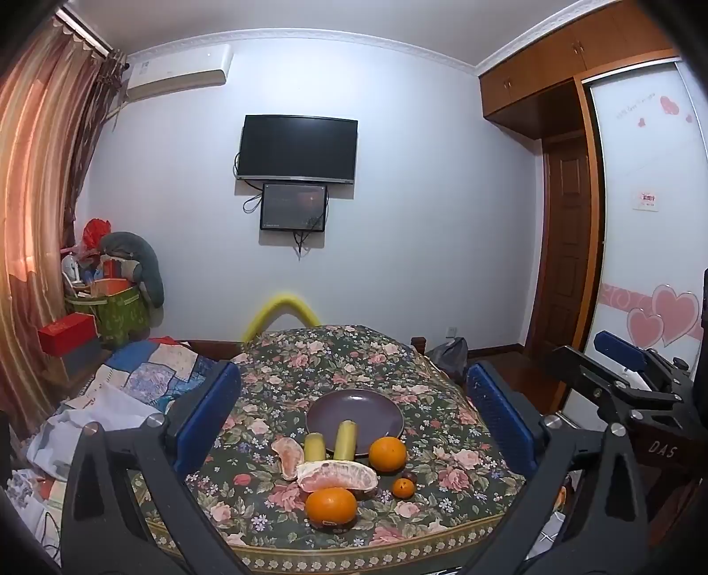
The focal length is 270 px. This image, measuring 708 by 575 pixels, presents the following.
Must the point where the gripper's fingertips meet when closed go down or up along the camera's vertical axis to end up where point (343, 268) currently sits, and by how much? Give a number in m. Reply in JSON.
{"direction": "up", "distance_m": 0.143}

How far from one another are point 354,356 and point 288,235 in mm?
1031

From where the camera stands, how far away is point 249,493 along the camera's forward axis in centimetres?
28.4

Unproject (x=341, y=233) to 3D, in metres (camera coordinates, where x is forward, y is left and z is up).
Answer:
(1.703, 0.084, 0.325)

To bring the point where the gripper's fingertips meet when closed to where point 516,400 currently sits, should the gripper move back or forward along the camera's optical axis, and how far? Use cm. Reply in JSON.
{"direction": "back", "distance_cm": 4.5}

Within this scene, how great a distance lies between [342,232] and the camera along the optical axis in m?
1.704

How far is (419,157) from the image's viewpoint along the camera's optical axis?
170.7 centimetres

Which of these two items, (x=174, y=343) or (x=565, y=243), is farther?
(x=565, y=243)

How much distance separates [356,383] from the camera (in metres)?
0.724

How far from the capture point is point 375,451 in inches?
14.79

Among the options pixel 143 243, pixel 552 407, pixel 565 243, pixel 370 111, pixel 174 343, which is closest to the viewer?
pixel 174 343

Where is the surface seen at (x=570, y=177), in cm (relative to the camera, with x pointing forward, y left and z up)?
(155.8, -174.4, 87.1)

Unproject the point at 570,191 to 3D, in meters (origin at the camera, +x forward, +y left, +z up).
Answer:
(1.586, -1.737, 0.753)

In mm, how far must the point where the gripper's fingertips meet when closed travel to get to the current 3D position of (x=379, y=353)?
792

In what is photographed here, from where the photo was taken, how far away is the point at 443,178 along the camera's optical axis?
1773 millimetres

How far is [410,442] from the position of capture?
441 millimetres

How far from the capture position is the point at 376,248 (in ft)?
5.803

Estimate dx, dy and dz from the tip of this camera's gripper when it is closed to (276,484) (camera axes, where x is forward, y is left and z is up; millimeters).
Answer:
(187, 117, -265)

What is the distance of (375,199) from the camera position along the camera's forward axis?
5.593 ft

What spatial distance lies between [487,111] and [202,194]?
86.29 inches

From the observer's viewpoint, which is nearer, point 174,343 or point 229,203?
point 174,343

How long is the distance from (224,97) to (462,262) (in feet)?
6.856

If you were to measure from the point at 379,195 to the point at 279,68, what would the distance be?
117.3 centimetres

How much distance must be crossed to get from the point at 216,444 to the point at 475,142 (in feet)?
7.580

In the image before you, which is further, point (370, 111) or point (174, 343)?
point (370, 111)

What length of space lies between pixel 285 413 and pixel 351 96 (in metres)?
1.855

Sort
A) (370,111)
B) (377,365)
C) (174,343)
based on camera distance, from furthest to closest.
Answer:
(370,111)
(174,343)
(377,365)
